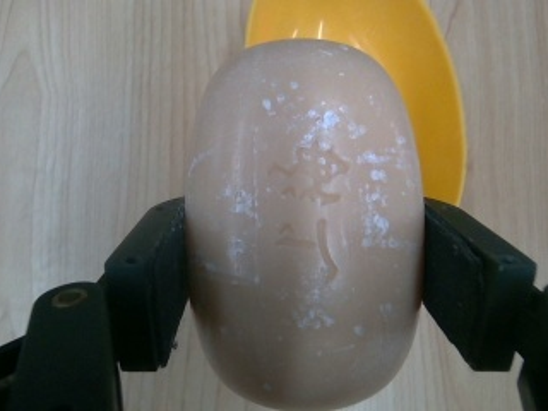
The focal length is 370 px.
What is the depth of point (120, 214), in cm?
18.0
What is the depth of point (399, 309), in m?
0.081
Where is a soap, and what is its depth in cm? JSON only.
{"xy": [303, 194], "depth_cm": 7.5}
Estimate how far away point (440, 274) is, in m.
0.081
